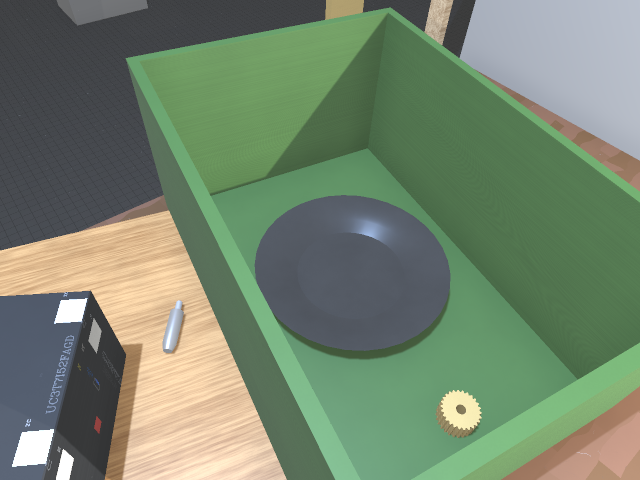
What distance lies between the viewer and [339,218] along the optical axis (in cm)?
49.8

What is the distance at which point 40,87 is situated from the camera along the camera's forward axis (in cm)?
228.4

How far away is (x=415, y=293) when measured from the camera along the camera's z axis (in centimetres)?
44.1

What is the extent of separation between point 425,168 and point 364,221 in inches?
3.33

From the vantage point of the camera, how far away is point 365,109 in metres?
0.546

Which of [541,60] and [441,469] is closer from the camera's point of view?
[441,469]

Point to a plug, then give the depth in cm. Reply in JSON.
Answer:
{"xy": [173, 328], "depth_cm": 40.6}

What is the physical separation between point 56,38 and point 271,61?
8.962 feet

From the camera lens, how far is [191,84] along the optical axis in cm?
42.4

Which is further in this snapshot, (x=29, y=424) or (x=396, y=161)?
(x=396, y=161)

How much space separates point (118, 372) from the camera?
1.238 feet

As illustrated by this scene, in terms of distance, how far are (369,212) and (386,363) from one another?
6.52 inches

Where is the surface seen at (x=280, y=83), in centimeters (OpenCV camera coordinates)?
(-3.9, -15.4, 46.7)

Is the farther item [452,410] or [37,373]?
[452,410]

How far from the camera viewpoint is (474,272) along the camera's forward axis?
1.549 ft

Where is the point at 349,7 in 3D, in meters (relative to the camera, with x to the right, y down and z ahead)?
(0.133, -1.045, 2.138)

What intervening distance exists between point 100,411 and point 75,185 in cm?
174.7

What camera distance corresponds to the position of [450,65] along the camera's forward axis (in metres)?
0.415
